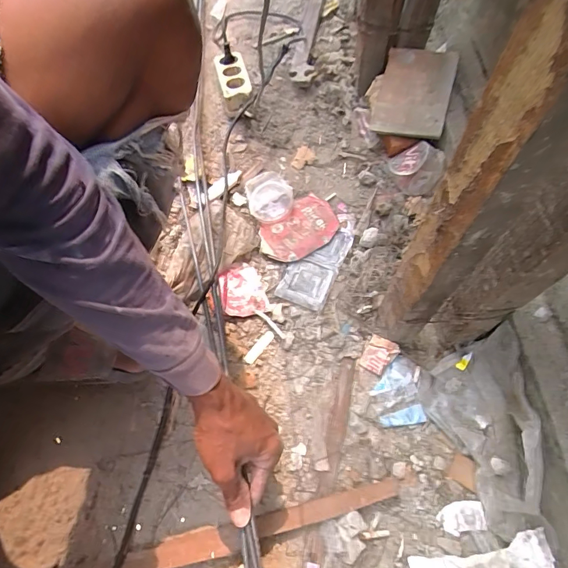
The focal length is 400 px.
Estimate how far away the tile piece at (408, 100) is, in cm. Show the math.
Endpoints: (423, 49), (403, 136)
Physical size ≈ 15.9 cm
Size in pixels = √((423 - 403)² + (136 - 49)²) = 89 px
Depth = focal length · physical size / size in pixels = 400 · 15.9 / 89 = 71.5 cm
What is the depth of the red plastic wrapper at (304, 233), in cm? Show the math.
Endpoints: (260, 251), (331, 207)
Physical size ≈ 14.2 cm
Size in pixels = √((331 - 260)² + (251 - 207)²) = 84 px
Depth = focal length · physical size / size in pixels = 400 · 14.2 / 84 = 67.6 cm
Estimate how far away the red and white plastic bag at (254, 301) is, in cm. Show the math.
Endpoints: (248, 264), (282, 340)
Physical size ≈ 12.8 cm
Size in pixels = √((282 - 248)² + (340 - 264)²) = 83 px
Depth = focal length · physical size / size in pixels = 400 · 12.8 / 83 = 61.7 cm
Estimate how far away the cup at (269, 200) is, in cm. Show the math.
Endpoints: (268, 171), (268, 223)
Physical size ≈ 9.0 cm
Size in pixels = 223 - 171 = 52 px
Depth = focal length · physical size / size in pixels = 400 · 9.0 / 52 = 69.2 cm
